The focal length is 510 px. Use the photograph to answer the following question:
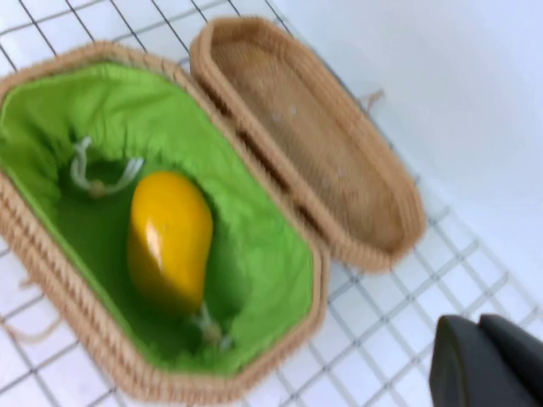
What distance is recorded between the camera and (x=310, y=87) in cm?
57.2

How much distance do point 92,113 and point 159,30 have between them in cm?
18.5

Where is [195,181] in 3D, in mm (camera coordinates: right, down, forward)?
(-57, -24, 425)

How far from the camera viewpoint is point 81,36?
521 millimetres

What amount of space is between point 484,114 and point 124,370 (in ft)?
1.33

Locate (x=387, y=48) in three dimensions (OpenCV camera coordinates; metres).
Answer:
(0.132, -0.173, 0.552)

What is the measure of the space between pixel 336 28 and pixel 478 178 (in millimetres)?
232

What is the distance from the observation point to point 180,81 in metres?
0.41

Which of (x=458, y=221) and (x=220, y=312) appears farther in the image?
(x=458, y=221)

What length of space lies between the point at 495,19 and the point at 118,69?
1.076 ft

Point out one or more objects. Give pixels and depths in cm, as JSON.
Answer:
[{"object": "whole basket", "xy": [51, 246], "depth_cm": 31.4}, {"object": "lid", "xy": [313, 143], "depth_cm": 55.1}, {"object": "fruit", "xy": [170, 237], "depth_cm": 37.1}]

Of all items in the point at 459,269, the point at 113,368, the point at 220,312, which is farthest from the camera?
the point at 459,269

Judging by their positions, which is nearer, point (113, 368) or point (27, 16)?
point (113, 368)

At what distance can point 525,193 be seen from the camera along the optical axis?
1.675 feet

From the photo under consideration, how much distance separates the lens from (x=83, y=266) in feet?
1.02

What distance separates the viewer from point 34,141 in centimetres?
37.1

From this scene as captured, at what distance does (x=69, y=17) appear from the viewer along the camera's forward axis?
52.5 cm

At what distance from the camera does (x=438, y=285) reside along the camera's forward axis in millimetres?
516
